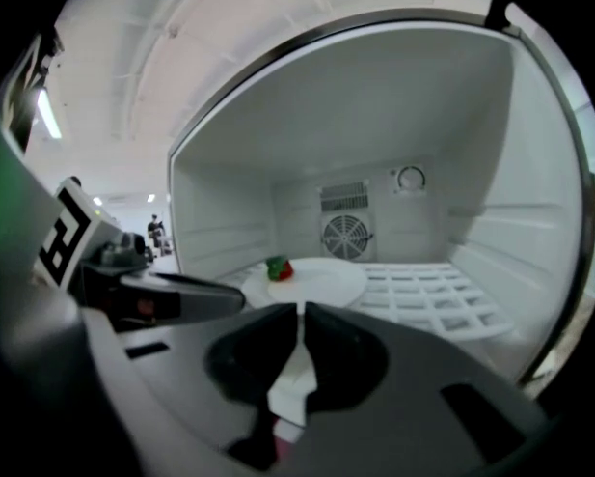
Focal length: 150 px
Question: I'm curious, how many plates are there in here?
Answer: There is one plate.

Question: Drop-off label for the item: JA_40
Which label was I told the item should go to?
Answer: JA_40

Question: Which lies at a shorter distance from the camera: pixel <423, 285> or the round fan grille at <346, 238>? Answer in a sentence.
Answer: Of pixel <423, 285> and the round fan grille at <346, 238>, the one in front from the camera's view is pixel <423, 285>.

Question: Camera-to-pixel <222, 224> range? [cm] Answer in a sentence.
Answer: The z-distance from the camera to pixel <222, 224> is 23.2 cm.

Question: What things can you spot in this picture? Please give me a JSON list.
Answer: ["fridge or freezer compartment", "white plate", "red and green item that looks like a strawberry", "white grid shelf", "round fan grille", "slotted vent", "round dial", "gripper", "black and white marker", "ceiling lights"]

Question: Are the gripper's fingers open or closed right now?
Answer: Closed, or very nearly so.

